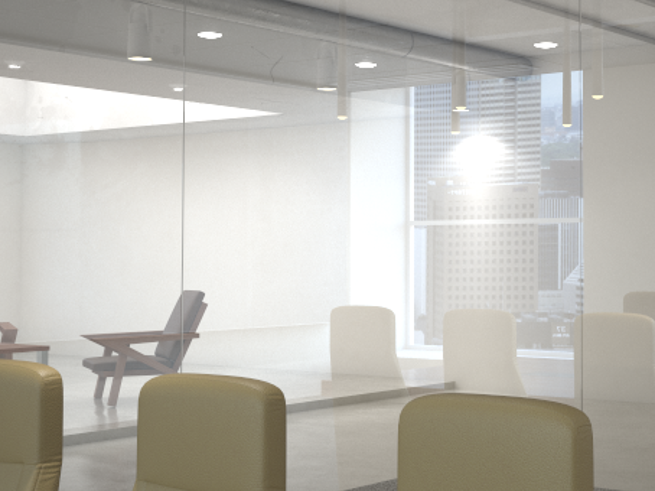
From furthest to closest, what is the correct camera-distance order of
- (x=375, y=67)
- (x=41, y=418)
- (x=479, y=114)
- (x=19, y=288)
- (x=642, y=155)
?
(x=19, y=288)
(x=375, y=67)
(x=479, y=114)
(x=642, y=155)
(x=41, y=418)

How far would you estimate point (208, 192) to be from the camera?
559cm

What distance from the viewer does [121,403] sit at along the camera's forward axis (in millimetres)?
5940

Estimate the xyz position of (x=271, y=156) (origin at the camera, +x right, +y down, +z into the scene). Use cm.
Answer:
(-23, -37, 535)

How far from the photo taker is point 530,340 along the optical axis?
451 cm

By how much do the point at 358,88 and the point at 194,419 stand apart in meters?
2.29

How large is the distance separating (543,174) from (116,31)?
2.42 metres

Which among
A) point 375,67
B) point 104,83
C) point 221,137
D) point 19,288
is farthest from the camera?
point 19,288

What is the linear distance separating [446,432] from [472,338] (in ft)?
7.01

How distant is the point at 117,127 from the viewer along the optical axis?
599cm

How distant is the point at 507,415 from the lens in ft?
8.10

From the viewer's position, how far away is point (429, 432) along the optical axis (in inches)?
102

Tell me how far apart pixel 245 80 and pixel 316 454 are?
1580 mm

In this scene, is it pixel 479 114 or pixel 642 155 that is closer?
pixel 642 155

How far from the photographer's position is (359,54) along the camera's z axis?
5036 millimetres

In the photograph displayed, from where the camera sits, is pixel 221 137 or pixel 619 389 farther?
pixel 221 137

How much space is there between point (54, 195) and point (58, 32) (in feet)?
2.56

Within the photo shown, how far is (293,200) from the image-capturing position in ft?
17.3

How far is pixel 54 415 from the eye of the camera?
3.46m

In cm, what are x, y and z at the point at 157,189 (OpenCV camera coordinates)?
(-74, -25, 580)

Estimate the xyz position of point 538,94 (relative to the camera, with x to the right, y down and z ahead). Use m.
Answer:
(0.75, -0.54, 4.49)

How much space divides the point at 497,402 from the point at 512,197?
7.02 feet

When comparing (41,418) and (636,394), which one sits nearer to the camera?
(41,418)
